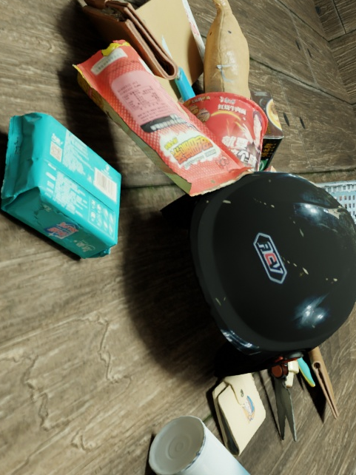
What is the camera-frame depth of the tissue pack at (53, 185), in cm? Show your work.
Opposite edges: (12, 117), (108, 253)
Actual span parallel to the image plane: about 15.6 cm
Span in pixels = sqrt((108 - 12)^2 + (253 - 117)^2) = 166 px
Focal length: about 680 px
Depth = focal length * actual span / span in pixels = 680 * 15.6 / 166 = 63.9 cm
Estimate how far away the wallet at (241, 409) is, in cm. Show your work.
Opposite edges: (222, 379), (244, 450)
Actual span parallel to the image plane: about 9.3 cm
Span in pixels = sqrt((244 - 222)^2 + (450 - 379)^2) = 74 px
Depth = focal length * actual span / span in pixels = 680 * 9.3 / 74 = 85.5 cm
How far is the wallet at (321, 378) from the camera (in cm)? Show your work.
Opposite edges: (312, 349), (336, 417)
Actual span parallel to the image plane: about 12.6 cm
Span in pixels = sqrt((336 - 312)^2 + (417 - 349)^2) = 72 px
Depth = focal length * actual span / span in pixels = 680 * 12.6 / 72 = 119.0 cm
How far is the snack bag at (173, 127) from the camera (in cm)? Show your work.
Opposite edges: (94, 55), (221, 187)
Actual span parallel to the image plane: about 20.6 cm
Span in pixels = sqrt((221 - 94)^2 + (187 - 55)^2) = 183 px
Depth = focal length * actual span / span in pixels = 680 * 20.6 / 183 = 76.5 cm
